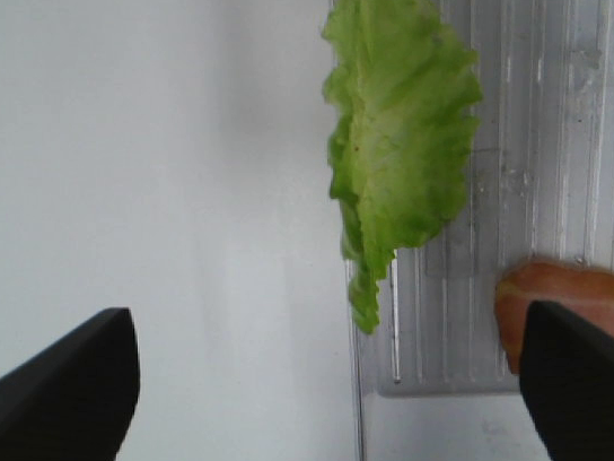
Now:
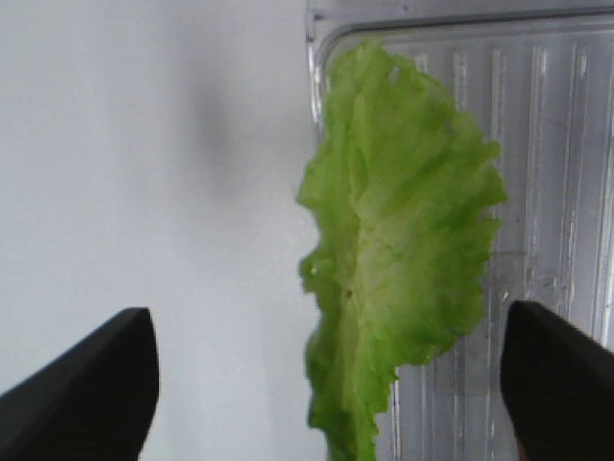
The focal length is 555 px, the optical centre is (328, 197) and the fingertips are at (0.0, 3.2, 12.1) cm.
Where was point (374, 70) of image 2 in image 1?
out of view
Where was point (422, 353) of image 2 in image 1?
[415, 237]
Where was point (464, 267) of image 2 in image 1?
[449, 159]
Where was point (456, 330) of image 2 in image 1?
[443, 216]
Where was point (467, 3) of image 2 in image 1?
out of view
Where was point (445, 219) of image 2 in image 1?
[433, 117]
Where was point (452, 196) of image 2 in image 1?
[438, 96]
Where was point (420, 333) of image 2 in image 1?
[413, 219]
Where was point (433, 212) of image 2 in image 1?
[423, 111]
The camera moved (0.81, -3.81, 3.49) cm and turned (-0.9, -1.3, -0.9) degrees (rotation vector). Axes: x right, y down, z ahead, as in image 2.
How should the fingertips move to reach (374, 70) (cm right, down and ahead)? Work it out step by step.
Same point in image 1: out of view, so can't triangulate
Estimated depth: about 13.1 cm
Right of the camera = (x - centre x) * depth / focal length = (374 - 328) * 13.1 / 555 = 1.1 cm
Down from the camera = (y - centre y) * depth / focal length = (70 - 197) * 13.1 / 555 = -3.0 cm
From the fingertips = (right, down, depth) - fingertips = (1.1, -3.0, 13.1) - (0.0, 3.2, 12.1) = (1.1, -6.2, 1.0) cm
Between the fingers? no
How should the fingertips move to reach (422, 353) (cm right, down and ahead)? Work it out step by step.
Same point in image 1: (415, 237)
Lens distortion: small
Without the rotation = (415, 237) rotated by (0.9, 1.3, 0.9) degrees = (427, 230)
Parallax in y = 230 - 353 = -123 px
Pixels from centre = 230 - 197 = 33 px
Depth = (focal length * move down - pixels from centre * move ahead) / parallax = (555 * (-3.81) - 33 * 3.49) / (-123) = (-2114.55 - 115.17) / (-123) = -2229.72 / (-123) = 18.1 cm
Right of the camera = (x - centre x) * depth / focal length = (422 - 328) * 18.1 / 555 = 3.1 cm
Down from the camera = (y - centre y) * depth / focal length = (353 - 197) * 18.1 / 555 = 5.1 cm
From the fingertips = (right, down, depth) - fingertips = (3.1, 5.1, 18.1) - (0.0, 3.2, 12.1) = (3.1, 1.9, 6.0) cm
Between the fingers? no
